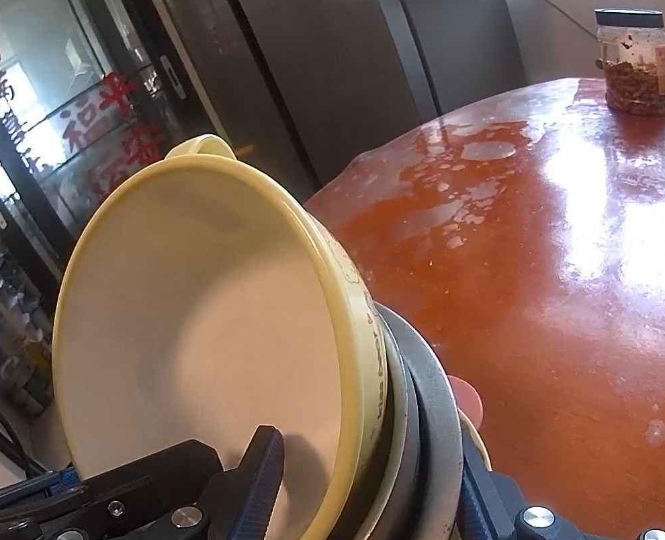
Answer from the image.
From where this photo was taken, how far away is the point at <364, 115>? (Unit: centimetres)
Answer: 99.7 centimetres
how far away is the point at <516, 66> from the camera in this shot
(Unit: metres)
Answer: 1.151 metres
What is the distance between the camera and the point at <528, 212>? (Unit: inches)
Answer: 11.7 inches
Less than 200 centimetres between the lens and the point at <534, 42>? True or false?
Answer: true
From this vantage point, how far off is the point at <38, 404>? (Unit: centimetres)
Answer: 195.1 centimetres
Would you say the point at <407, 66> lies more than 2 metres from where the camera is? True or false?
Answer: false
